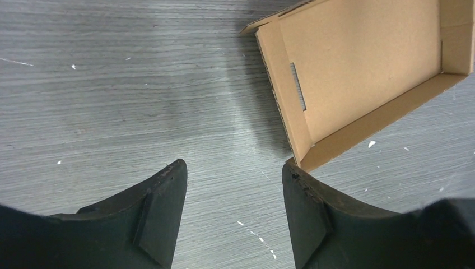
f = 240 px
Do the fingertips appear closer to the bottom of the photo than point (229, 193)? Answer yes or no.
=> No.
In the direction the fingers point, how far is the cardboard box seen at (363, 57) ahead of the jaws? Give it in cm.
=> 14.1 centimeters.
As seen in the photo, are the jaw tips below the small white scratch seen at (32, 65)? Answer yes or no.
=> Yes.
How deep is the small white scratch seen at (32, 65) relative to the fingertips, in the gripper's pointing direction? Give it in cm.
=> 5.8 centimeters.
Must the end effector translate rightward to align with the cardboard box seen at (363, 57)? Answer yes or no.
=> Yes.
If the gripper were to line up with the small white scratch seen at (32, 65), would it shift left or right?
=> Left.
